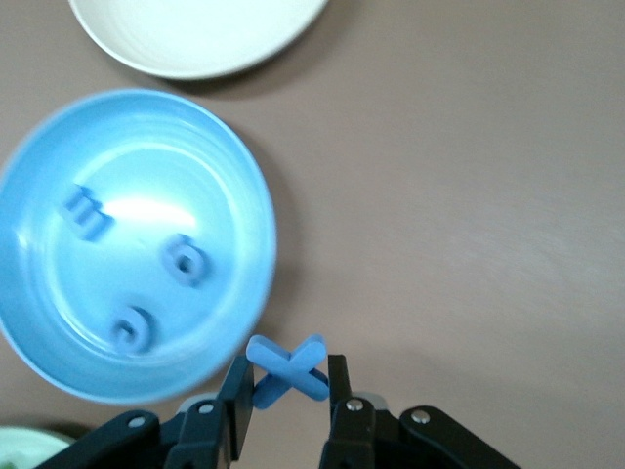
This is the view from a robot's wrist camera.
**Question:** camera-to-pixel (x=56, y=99) minus camera-to-pixel (x=342, y=339)? Reply in plain English.
**Answer:** That's about 4.8 cm.

**Question:** What is the depth value of the blue plate seen at (x=59, y=322)? Reply in plain English.
**Answer:** I'd say 26.3 cm.

**Question:** How far off is pixel (x=468, y=41) from whoever took this picture? Reply in plain English.
**Answer:** Somewhere near 24.2 cm.

**Question:** What's the camera's distance to pixel (x=297, y=71)? Reply in plain English.
**Answer:** About 25.4 cm.

